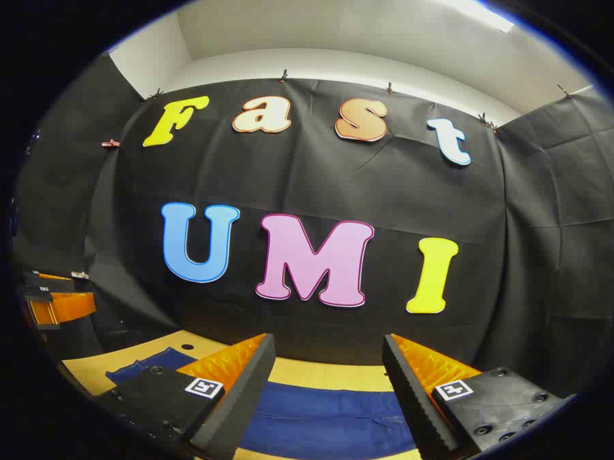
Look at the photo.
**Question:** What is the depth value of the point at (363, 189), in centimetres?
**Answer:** I'd estimate 67.8 centimetres.

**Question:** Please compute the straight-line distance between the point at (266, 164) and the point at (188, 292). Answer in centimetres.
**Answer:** The distance is about 59.5 centimetres.

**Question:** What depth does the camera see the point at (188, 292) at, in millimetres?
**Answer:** Estimated at 684 millimetres.

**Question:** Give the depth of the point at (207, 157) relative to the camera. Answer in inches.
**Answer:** Maybe 29.6 inches.

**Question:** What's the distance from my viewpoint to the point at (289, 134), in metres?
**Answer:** Maybe 0.751 metres.

